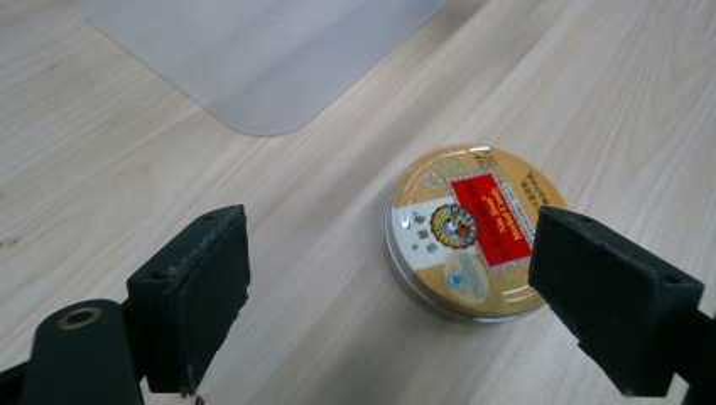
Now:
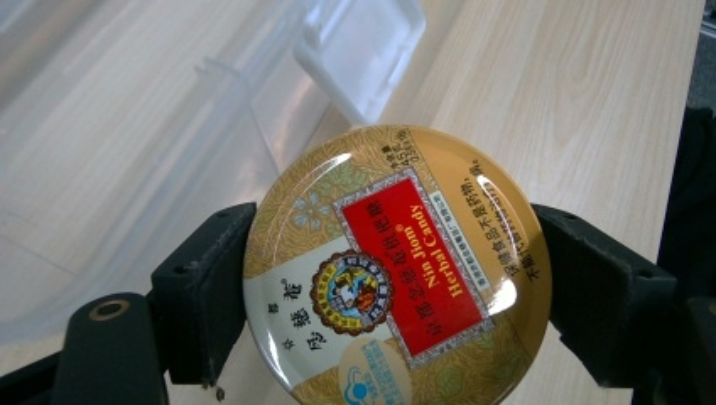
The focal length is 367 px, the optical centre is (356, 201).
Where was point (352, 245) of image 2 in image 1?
moved
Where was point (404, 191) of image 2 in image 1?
moved
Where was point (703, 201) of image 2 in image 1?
out of view
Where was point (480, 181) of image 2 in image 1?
moved
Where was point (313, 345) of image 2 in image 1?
moved
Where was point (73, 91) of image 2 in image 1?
out of view
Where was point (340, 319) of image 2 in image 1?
moved
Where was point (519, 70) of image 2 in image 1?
[633, 16]
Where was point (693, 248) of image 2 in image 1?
out of view
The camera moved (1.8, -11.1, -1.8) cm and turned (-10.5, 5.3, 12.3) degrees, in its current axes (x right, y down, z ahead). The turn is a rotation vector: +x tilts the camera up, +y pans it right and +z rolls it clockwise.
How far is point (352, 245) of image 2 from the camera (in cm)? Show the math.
Match in image 1: it moved, so can't triangulate
Estimated depth: about 7.6 cm
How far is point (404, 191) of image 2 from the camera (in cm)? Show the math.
Match in image 1: it moved, so can't triangulate
Estimated depth: about 7.8 cm
